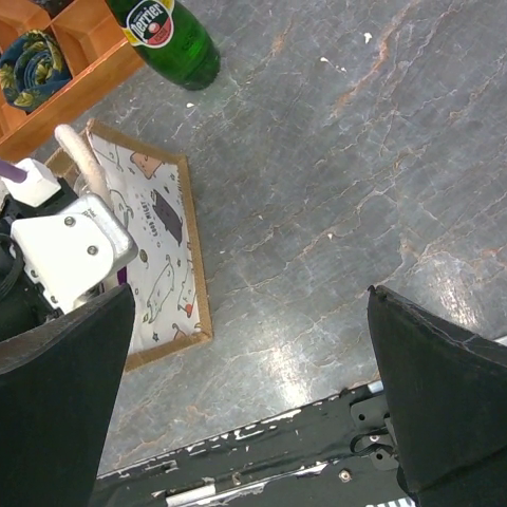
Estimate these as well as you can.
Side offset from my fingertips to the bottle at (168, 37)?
The lateral move that lines the hand up with the bottle at (168, 37) is 3.0 inches left.
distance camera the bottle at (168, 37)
The distance from the camera to the bottle at (168, 37) comes out to 15.0 inches.
